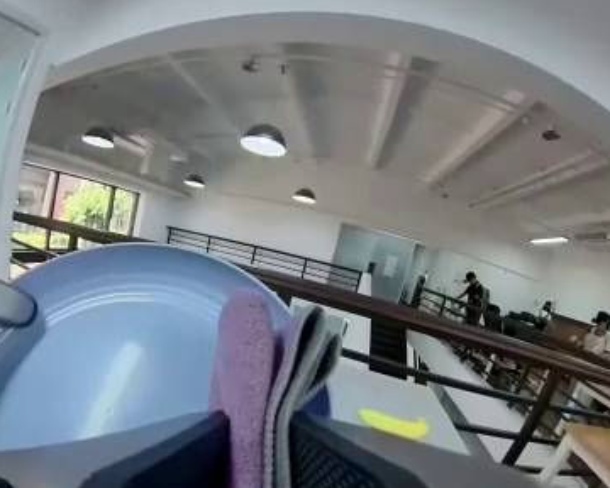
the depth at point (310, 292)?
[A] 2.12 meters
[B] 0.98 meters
B
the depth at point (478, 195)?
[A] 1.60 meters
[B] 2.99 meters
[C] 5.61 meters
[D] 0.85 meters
C
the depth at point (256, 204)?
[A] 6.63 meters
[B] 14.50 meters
A
